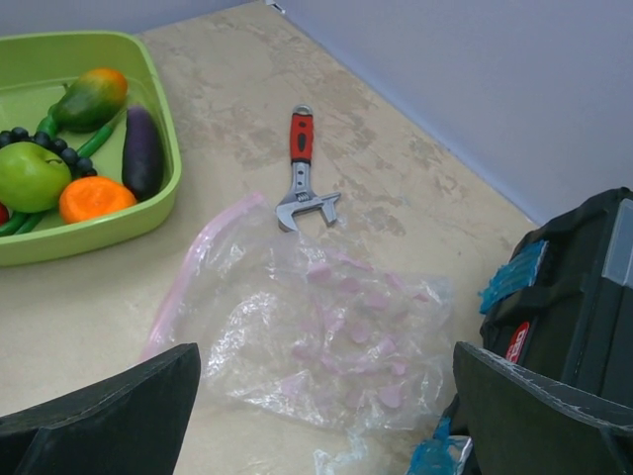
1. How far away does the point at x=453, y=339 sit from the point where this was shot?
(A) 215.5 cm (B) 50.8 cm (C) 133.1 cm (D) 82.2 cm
(B)
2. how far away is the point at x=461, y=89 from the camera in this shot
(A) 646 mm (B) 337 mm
(A)
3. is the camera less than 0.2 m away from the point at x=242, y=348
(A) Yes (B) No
(B)
